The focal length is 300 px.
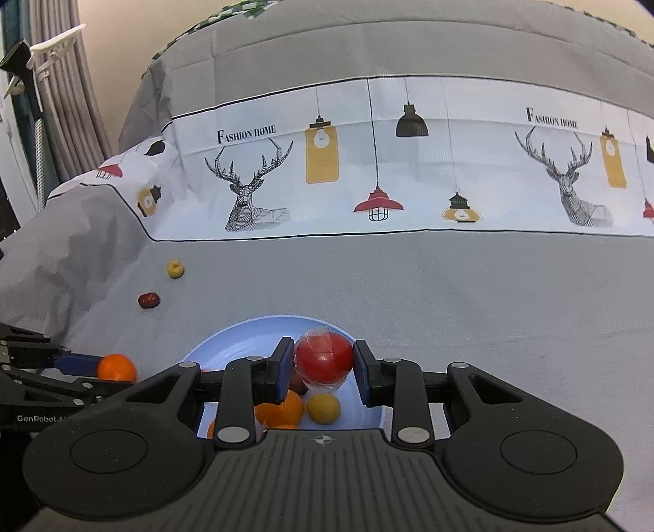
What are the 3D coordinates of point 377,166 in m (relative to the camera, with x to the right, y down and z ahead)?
(0.092, -0.190, 0.508)

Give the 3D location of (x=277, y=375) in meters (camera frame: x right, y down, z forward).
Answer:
(-0.016, 0.034, 0.100)

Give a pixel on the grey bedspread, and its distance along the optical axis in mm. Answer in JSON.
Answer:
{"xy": [470, 295], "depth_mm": 319}

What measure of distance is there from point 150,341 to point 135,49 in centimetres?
93.3

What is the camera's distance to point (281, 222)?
51.5 cm

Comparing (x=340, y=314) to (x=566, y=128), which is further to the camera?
(x=566, y=128)

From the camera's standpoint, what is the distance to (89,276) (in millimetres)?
394

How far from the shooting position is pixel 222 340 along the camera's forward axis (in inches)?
11.74

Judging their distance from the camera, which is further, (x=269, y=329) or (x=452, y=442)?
(x=269, y=329)

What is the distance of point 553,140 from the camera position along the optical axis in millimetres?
418

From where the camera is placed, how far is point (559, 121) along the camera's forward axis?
0.405m

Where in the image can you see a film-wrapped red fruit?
(324,357)

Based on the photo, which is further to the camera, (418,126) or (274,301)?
(418,126)

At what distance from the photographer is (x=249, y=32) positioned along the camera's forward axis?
0.475 meters

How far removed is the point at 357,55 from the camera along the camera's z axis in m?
0.463

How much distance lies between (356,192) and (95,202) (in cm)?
46.5

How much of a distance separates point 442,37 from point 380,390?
616 mm

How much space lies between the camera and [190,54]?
0.508 metres

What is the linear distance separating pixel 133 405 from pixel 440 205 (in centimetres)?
49.7
